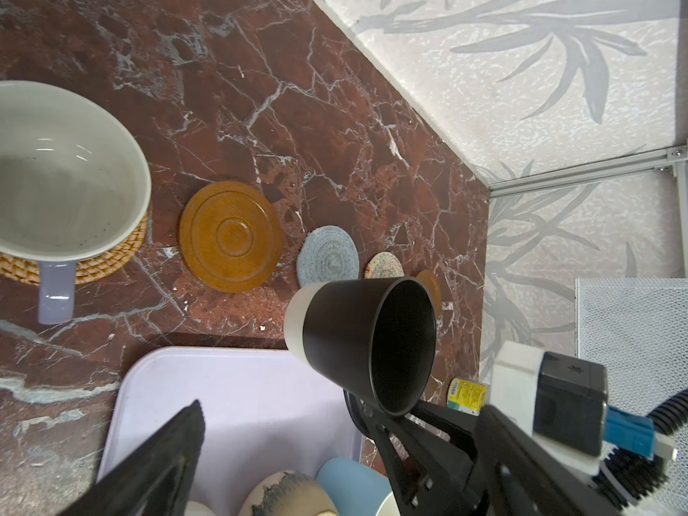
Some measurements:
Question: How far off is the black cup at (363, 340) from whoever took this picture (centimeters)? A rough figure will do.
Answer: 18

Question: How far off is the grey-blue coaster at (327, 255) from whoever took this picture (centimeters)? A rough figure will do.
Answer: 39

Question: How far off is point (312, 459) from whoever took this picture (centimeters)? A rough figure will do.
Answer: 37

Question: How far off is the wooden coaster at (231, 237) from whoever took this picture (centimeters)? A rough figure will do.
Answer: 30

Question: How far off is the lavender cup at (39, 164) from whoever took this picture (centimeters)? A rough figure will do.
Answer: 20

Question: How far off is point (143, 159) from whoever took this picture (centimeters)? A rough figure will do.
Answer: 18

